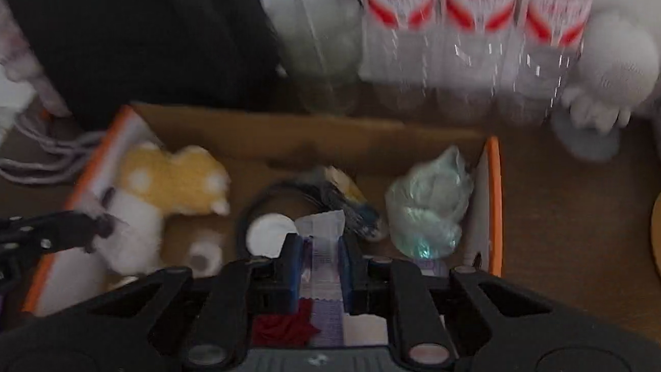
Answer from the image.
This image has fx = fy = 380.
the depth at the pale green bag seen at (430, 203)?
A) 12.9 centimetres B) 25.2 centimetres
B) 25.2 centimetres
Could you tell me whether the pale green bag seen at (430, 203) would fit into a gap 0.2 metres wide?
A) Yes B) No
A) Yes
